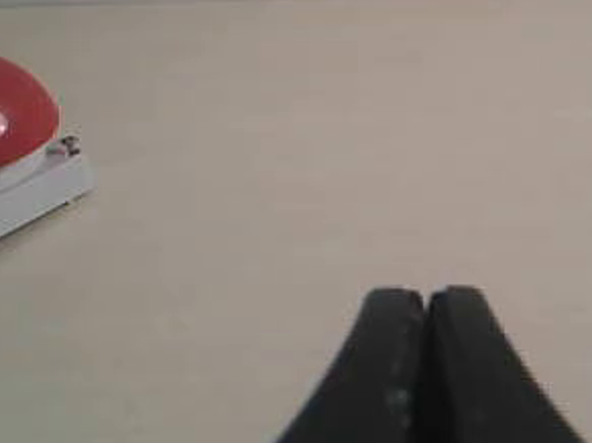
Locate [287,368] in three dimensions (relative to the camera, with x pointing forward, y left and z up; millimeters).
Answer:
(402, 2, -56)

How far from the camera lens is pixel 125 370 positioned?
1.349ft

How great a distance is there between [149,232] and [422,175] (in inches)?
5.28

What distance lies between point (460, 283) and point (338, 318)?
5.5 cm

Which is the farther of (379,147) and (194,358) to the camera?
(379,147)

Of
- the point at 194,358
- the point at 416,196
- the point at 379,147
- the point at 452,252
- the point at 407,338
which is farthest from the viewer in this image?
the point at 379,147

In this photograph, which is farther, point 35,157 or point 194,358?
point 35,157

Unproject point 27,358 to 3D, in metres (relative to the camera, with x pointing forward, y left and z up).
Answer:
(0.421, 0.103, -0.052)

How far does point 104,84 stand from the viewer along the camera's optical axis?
60.5 cm

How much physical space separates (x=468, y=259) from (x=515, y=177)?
70 millimetres

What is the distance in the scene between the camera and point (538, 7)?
65.6 centimetres

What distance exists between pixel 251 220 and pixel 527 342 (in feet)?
0.48

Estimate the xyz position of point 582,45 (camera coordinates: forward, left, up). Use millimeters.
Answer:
(605, -179, 108)

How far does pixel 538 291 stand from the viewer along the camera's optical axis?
424 millimetres

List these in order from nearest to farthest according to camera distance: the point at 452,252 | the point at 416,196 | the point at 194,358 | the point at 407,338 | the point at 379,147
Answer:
the point at 407,338
the point at 194,358
the point at 452,252
the point at 416,196
the point at 379,147

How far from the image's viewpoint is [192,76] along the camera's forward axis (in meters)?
0.61

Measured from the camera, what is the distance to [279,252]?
1.511 ft

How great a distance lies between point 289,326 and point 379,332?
0.32 m

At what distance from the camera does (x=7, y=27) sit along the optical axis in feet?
2.23

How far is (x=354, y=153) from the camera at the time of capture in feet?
1.71

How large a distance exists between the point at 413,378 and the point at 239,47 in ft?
1.82

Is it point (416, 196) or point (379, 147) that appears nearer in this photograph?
point (416, 196)

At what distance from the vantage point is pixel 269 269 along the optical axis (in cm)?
45.2
